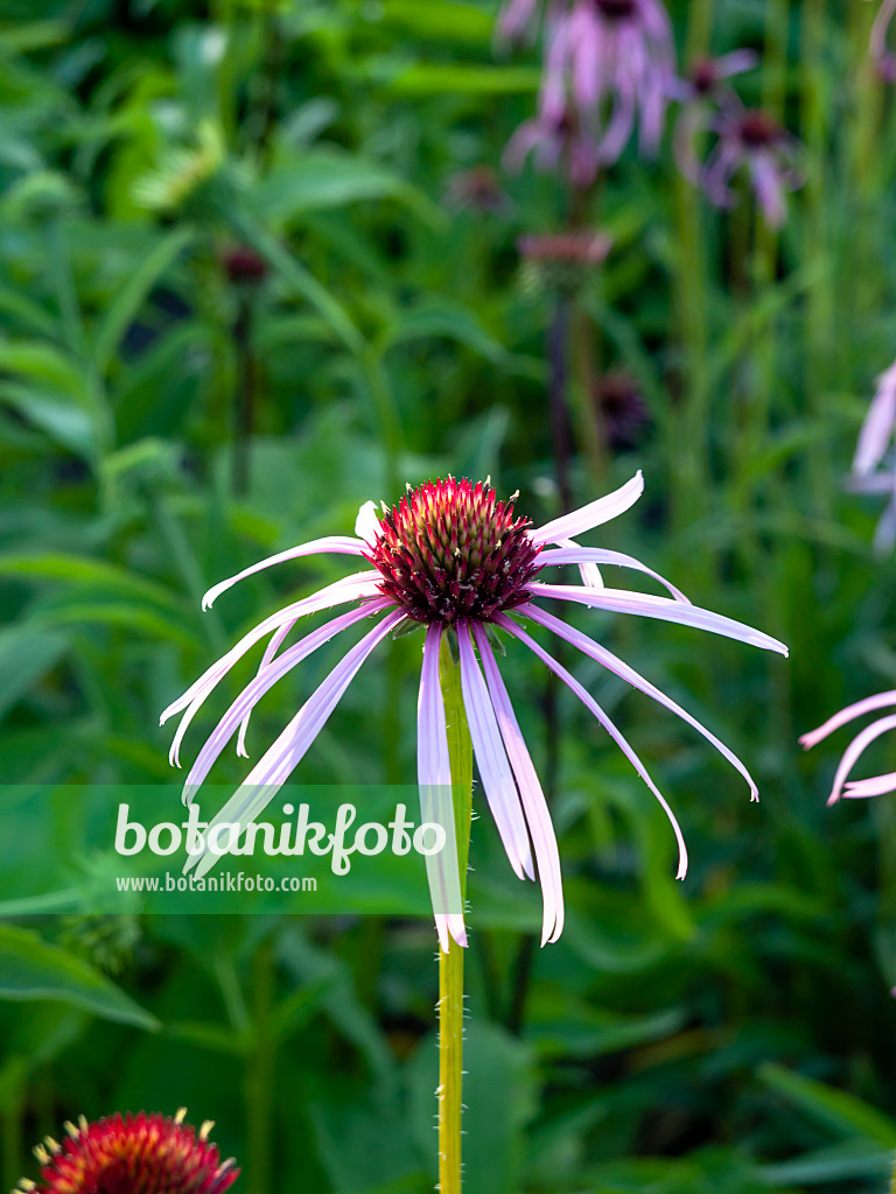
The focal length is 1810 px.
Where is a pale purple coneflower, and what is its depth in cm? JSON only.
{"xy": [467, 602], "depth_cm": 29.3}
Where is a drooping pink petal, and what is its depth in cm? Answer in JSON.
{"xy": [526, 793], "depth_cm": 26.7}
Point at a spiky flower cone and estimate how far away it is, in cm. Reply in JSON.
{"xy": [453, 553], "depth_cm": 29.9}
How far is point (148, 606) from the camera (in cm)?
43.8
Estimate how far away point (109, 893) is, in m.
0.35
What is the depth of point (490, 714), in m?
0.27
